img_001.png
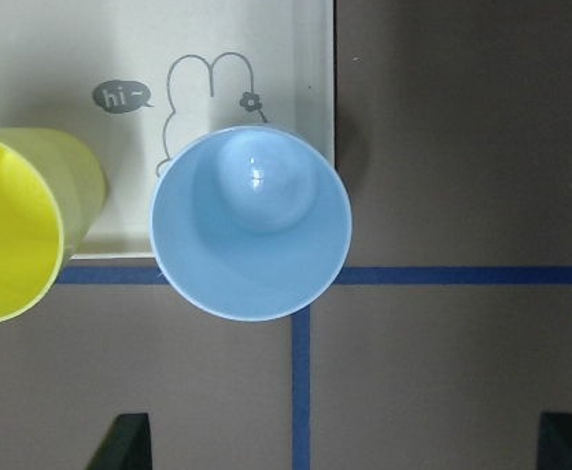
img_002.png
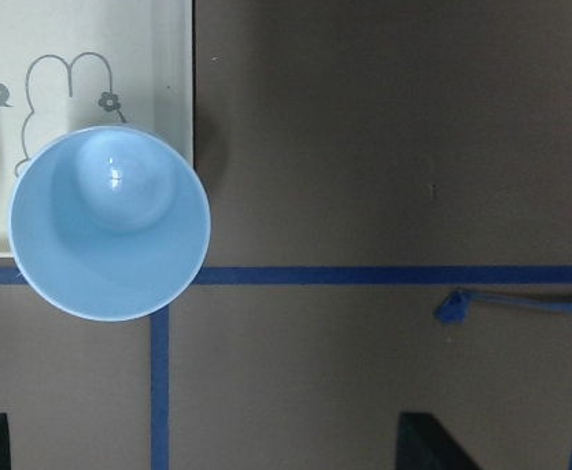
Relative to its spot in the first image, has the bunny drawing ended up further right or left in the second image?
left
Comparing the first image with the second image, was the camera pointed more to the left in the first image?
yes
